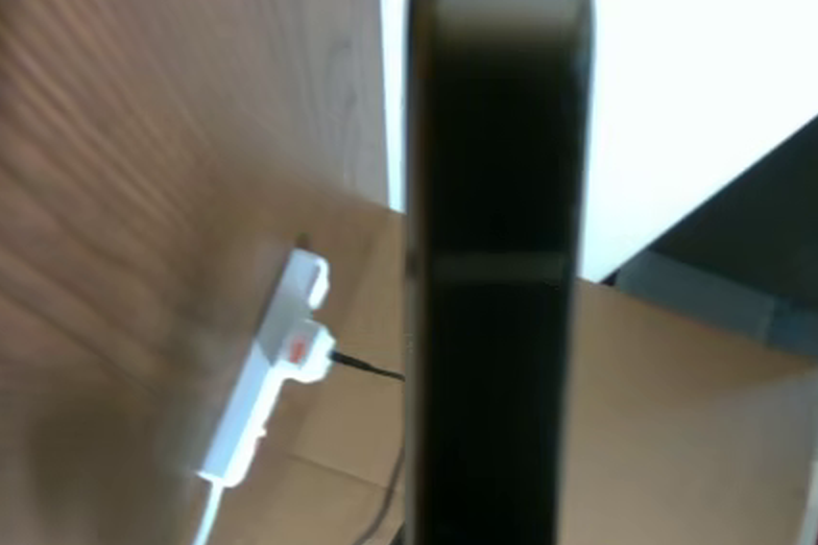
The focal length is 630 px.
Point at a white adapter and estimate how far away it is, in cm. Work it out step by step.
Pixel: (294, 344)
Opposite edges: (233, 485), (328, 269)
Span in the image = √((328 - 233)² + (485 - 269)²) = 236 px
Real span ≈ 20.7 cm
Depth = focal length · real span / span in the image = 630 · 20.7 / 236 = 55.3 cm
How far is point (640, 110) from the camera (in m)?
0.567
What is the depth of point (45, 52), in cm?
18.7
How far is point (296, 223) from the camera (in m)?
0.531
